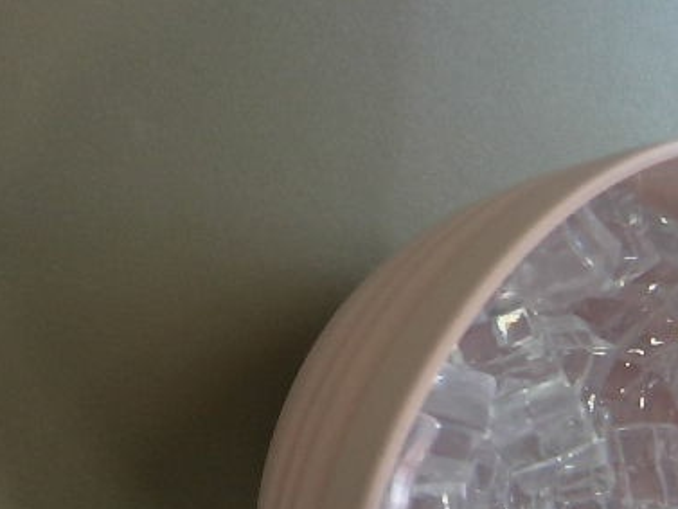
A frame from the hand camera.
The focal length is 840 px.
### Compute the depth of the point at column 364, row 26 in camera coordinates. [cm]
around 24.7 cm

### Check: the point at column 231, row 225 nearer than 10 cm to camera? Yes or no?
no

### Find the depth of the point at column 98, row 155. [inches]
around 8.2 in

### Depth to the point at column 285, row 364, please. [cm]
around 24.4 cm

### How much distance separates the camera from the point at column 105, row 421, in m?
around 0.217 m

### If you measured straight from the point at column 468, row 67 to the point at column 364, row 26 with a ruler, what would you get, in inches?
around 1.6 in

